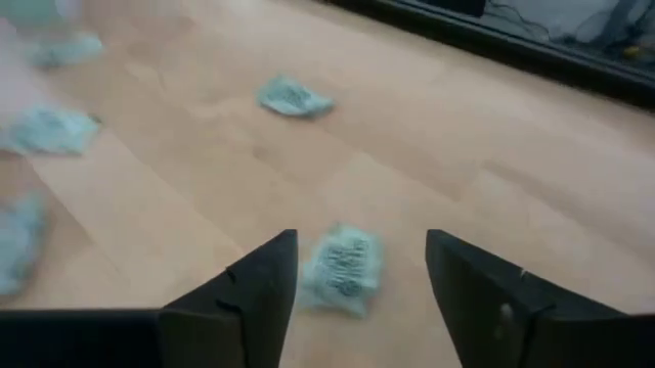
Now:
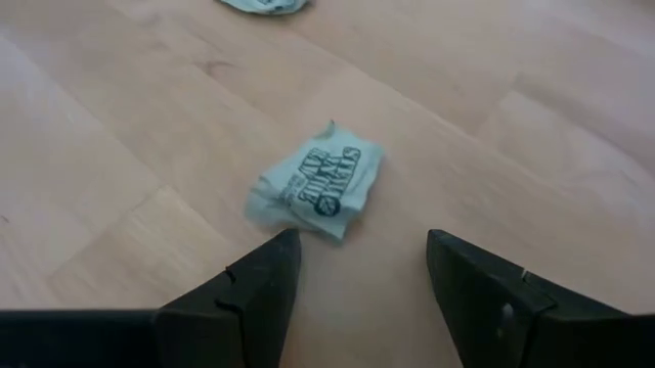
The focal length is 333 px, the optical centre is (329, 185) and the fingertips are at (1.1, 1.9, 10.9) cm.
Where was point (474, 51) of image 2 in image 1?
[452, 141]
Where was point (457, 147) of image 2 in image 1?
[444, 211]
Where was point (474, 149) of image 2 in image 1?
[456, 212]
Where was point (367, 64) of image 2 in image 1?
[374, 151]
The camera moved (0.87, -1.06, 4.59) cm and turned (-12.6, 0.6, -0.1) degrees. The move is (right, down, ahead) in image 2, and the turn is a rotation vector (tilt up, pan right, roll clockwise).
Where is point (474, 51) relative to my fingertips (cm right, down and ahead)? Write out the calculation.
Same point in image 1: (452, 141)
Lens distortion: small
With the camera's turn undone = (452, 141) rotated by (12.6, -0.6, 0.1) degrees = (455, 64)
Shift in x = 455 − 474 = -19 px
Pixels from centre = 455 − 329 = 126 px
Depth = (focal length × move right − pixels from centre × move ahead) ÷ shift = (333 × 0.87 − 126 × 4.59) ÷ (-19) = (289.71 − 578.34) ÷ (-19) = -288.63 ÷ (-19) = 15.2 cm
Right of the camera = (x − centre x) × depth ÷ focal length = (474 − 329) × 15.2 ÷ 333 = 6.6 cm
Down from the camera = (y − centre y) × depth ÷ focal length = (51 − 185) × 15.2 ÷ 333 = -6.1 cm
From the fingertips = (right, down, depth) − fingertips = (6.6, -6.1, 15.2) − (1.1, 1.9, 10.9) = (5.5, -8.0, 4.3) cm
If I closed now, would that point be between the fingertips? no
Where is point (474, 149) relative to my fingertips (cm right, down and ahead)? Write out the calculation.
Same point in image 1: (456, 212)
Lens distortion: small
With the camera's turn undone = (456, 212) rotated by (12.6, -0.6, 0.1) degrees = (453, 139)
Shift in x = 453 − 474 = -21 px
Pixels from centre = 453 − 329 = 124 px
Depth = (focal length × move right − pixels from centre × move ahead) ÷ shift = (333 × 0.87 − 124 × 4.59) ÷ (-21) = (289.71 − 569.16) ÷ (-21) = -279.45 ÷ (-21) = 13.3 cm
Right of the camera = (x − centre x) × depth ÷ focal length = (474 − 329) × 13.3 ÷ 333 = 5.8 cm
Down from the camera = (y − centre y) × depth ÷ focal length = (149 − 185) × 13.3 ÷ 333 = -1.4 cm
From the fingertips = (right, down, depth) − fingertips = (5.8, -1.4, 13.3) − (1.1, 1.9, 10.9) = (4.7, -3.3, 2.4) cm
If I closed now, would that point be between the fingertips? no
